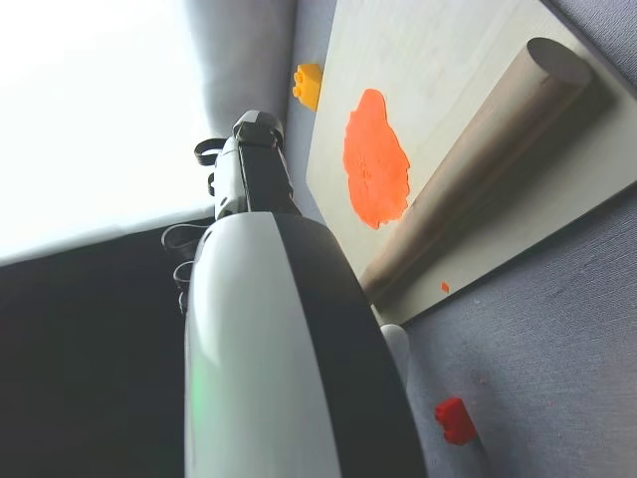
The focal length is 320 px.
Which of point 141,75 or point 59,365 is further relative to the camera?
point 59,365

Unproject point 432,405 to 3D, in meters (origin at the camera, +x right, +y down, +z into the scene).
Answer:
(0.090, 0.124, 0.273)

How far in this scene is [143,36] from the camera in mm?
284

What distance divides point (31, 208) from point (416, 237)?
0.494 meters

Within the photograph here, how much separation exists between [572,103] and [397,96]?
11.0cm

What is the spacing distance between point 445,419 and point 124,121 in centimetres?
43.9

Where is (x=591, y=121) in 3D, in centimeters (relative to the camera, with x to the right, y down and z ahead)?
(10.0, -5.5, 11.5)

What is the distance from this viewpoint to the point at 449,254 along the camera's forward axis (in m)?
0.201

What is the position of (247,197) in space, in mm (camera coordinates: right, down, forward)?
(-24, -20, 92)

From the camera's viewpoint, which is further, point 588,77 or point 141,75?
point 141,75

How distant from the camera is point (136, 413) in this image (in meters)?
0.515

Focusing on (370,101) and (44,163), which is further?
(44,163)

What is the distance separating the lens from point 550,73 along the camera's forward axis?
0.329ft

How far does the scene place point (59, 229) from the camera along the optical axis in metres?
0.440

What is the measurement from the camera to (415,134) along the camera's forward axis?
0.655 ft

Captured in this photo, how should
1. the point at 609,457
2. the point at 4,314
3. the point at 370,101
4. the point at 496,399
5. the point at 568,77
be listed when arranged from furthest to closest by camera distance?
the point at 4,314 → the point at 370,101 → the point at 496,399 → the point at 609,457 → the point at 568,77

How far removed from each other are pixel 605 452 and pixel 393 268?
150mm

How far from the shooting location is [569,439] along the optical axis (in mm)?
159

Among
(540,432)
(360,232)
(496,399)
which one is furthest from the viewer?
(360,232)

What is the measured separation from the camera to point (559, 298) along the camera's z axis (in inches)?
5.89

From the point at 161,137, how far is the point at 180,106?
0.167 feet

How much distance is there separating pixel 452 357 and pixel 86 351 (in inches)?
22.42

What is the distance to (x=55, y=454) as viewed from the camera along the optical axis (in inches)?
18.80
